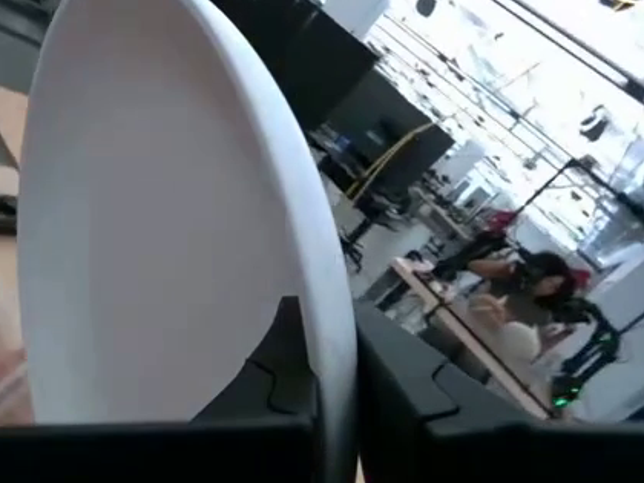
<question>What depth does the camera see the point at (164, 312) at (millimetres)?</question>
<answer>176 mm</answer>
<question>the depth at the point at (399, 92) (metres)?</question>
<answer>2.923 m</answer>
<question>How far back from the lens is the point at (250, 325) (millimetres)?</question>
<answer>142 mm</answer>
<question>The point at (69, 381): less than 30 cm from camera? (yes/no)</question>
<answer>yes</answer>
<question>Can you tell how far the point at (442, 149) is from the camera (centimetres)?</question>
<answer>287.5 cm</answer>
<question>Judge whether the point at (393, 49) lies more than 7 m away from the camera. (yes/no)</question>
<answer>no</answer>
